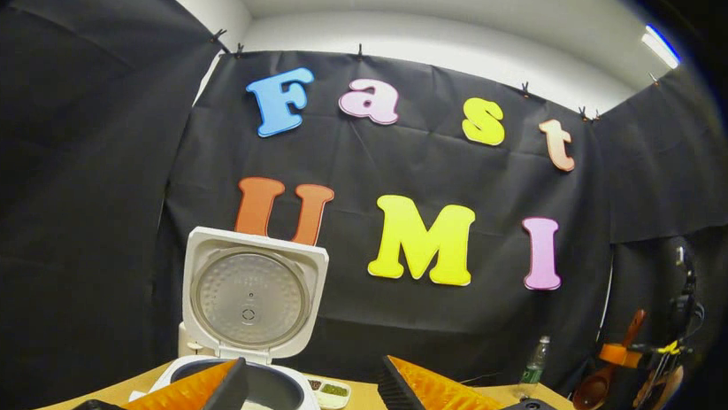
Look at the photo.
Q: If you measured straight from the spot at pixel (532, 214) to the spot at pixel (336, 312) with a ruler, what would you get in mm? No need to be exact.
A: 813mm
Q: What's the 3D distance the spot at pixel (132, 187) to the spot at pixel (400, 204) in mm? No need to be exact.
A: 876mm
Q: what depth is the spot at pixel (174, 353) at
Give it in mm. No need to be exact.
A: 668mm
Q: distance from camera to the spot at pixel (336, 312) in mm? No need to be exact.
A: 798mm
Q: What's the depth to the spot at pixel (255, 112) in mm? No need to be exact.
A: 966mm
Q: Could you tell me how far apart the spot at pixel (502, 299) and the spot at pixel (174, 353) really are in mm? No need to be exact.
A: 1154mm
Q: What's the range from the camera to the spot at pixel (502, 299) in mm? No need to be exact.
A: 830mm
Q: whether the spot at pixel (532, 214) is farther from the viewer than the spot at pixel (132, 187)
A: yes
